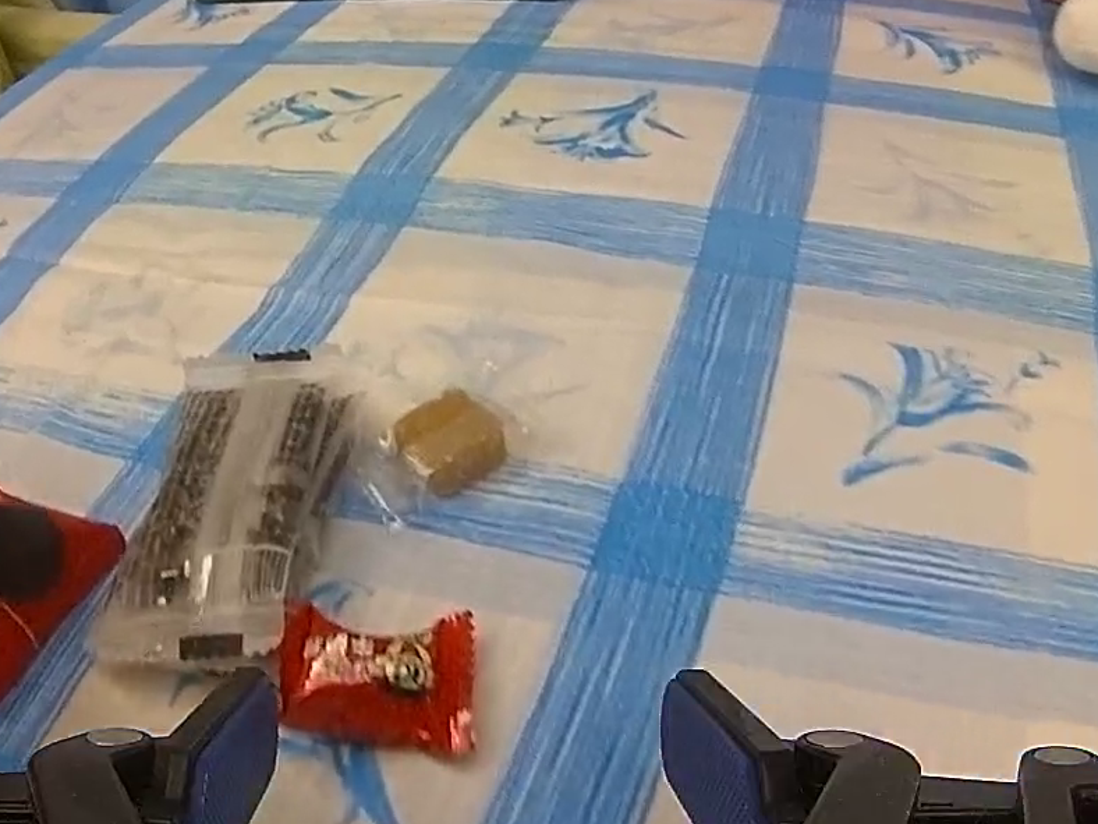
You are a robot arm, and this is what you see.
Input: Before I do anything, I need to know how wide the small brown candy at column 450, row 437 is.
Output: 2.3 cm
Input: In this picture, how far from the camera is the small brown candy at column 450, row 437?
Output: 24.0 cm
